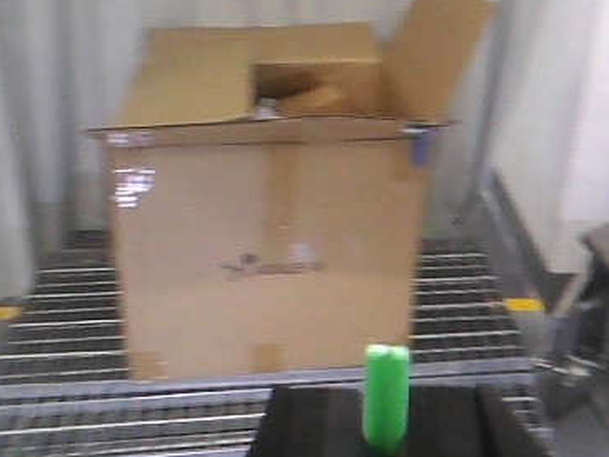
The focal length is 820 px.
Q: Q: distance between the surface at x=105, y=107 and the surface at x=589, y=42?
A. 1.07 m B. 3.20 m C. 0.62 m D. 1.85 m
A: A
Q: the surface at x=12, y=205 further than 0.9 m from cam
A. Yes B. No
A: A
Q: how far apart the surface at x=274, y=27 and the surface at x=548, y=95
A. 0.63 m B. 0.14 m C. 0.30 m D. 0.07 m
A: A
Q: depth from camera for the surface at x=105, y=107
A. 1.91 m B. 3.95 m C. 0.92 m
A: A
